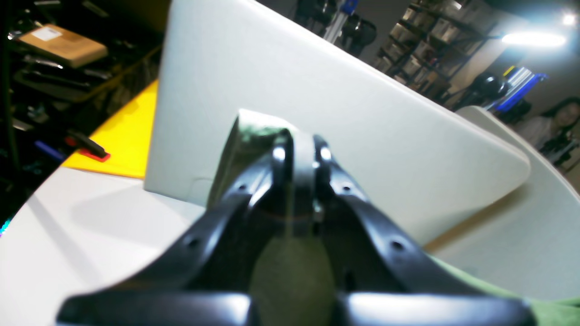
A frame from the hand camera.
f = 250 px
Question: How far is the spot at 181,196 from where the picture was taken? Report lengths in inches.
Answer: I'd estimate 22.4 in.

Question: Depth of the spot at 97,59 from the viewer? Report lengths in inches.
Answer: Looks like 24.2 in.

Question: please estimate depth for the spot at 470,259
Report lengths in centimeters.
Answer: Maybe 71.2 cm.

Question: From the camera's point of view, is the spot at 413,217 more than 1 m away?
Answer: no

